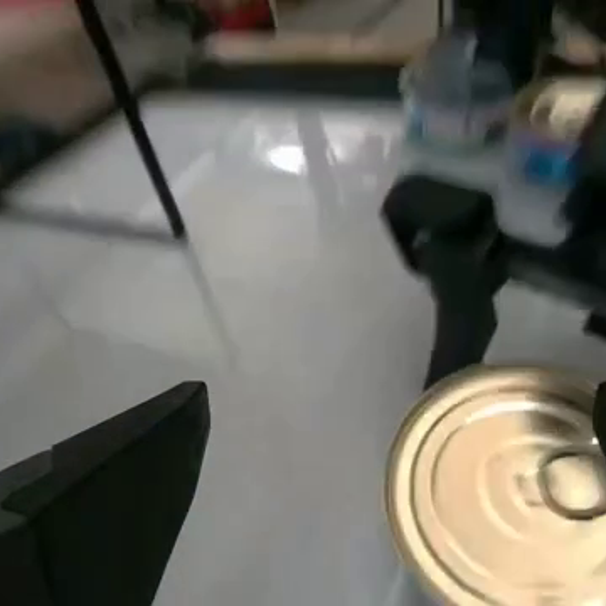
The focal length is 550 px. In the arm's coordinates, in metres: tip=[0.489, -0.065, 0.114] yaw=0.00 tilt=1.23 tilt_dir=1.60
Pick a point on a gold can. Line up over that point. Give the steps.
Gold can: at (494, 549)
Spot straight below the gripper: (413, 555)
Offset right in the picture ≈ 0.023 m
Offset up in the picture ≈ 0.001 m
Picture right, in the arm's axes = (cos(yaw), sin(yaw)) = (cos(0.00), sin(0.00)) = (1.000, 0.000)
Picture up, in the arm's axes = (-sin(yaw), cos(yaw)) = (0.000, 1.000)
Move = offset right × picture right + offset up × picture up = 0.023 × (1.000, 0.000) + 0.001 × (0.000, 1.000) = (0.023, 0.001) m
New position = tip + move = (0.489, -0.065) + (0.023, 0.001) = (0.512, -0.064) m
Length of the move = √(0.023² + 0.001²) = 0.023 m
Lined up already (within 0.02 m)? 0.023 ≥ 0.02, so no
